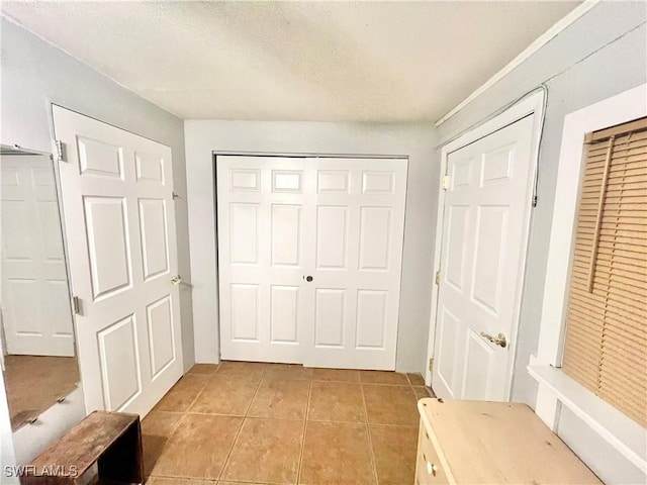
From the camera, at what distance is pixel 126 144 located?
170 centimetres

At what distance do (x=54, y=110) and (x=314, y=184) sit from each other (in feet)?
5.31

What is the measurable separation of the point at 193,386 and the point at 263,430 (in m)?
0.82

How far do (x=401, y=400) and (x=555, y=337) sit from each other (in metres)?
1.48

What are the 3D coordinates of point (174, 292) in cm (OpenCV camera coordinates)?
(-122, 41, 225)

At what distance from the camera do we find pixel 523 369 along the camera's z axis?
1.23 metres

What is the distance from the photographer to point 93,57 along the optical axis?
136 cm

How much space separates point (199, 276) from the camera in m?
2.52

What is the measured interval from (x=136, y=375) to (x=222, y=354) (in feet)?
2.92

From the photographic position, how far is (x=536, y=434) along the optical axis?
0.98 m

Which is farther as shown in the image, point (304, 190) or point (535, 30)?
point (304, 190)

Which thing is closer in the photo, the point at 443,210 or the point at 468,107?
the point at 468,107

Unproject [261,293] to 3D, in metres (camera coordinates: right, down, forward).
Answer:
(-0.58, 0.48, 2.57)

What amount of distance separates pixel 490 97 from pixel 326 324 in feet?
6.85

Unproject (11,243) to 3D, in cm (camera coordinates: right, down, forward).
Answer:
(-127, 0, 112)

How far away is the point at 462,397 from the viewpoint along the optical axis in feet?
5.72

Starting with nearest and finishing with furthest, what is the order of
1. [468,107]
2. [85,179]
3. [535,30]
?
[535,30]
[85,179]
[468,107]

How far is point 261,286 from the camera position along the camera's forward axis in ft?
8.41

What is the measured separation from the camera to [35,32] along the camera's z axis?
117cm

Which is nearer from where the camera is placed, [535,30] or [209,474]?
[535,30]

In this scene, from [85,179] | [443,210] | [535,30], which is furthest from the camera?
[443,210]

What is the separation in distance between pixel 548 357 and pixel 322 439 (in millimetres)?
1408

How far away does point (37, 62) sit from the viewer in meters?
1.20
